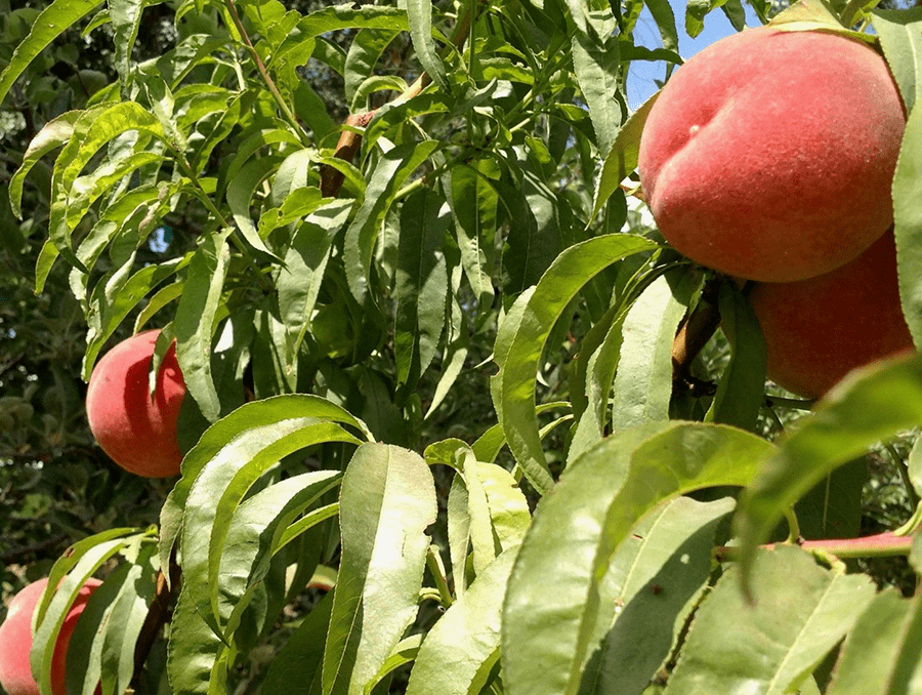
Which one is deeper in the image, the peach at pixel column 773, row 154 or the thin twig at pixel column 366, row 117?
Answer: The thin twig
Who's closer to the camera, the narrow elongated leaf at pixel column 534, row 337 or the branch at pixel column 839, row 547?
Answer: The branch
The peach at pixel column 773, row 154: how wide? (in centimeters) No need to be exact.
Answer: About 7 centimetres
